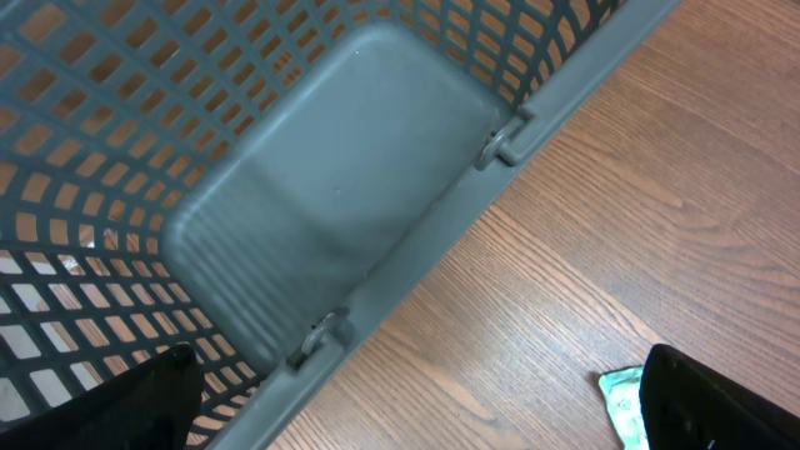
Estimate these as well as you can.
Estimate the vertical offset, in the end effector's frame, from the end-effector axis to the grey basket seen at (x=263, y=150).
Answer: down: 1.9 inches
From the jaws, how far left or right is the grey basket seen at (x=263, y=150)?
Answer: left: 6.1 inches
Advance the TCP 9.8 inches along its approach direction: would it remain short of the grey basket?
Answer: yes
